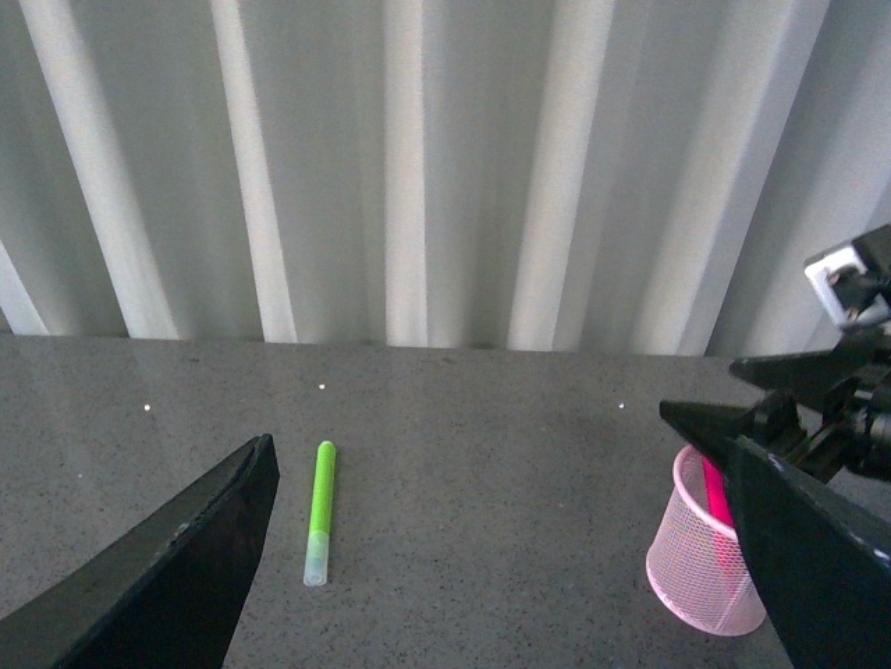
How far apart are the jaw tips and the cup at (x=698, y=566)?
12.6 inches

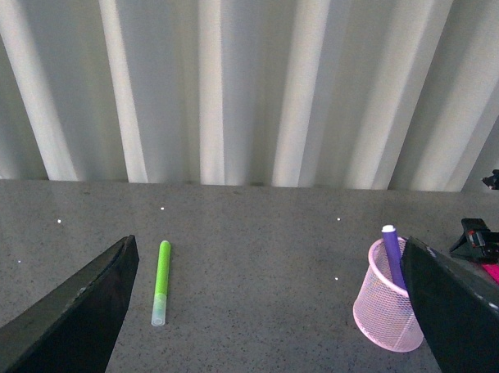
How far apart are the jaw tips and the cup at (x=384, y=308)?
12.3 inches

